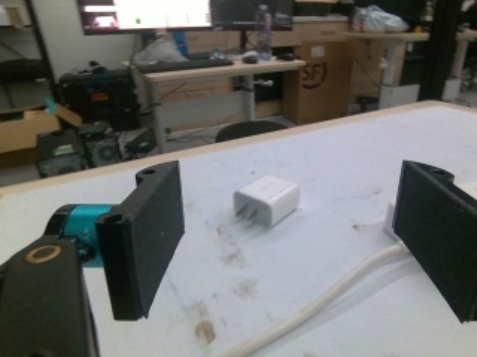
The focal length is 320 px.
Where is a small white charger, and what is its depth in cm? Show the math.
Pixel: (269, 198)
Endpoints: (238, 190), (295, 209)
Size in pixels = sqrt((295 - 238)**2 + (209 - 190)**2) = 60 px
Real size ~ 6.1 cm
Distance from the camera = focal length * real size / size in pixels = 320 * 6.1 / 60 = 32.5 cm
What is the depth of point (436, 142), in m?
0.502
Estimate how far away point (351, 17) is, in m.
2.453
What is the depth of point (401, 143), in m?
0.500
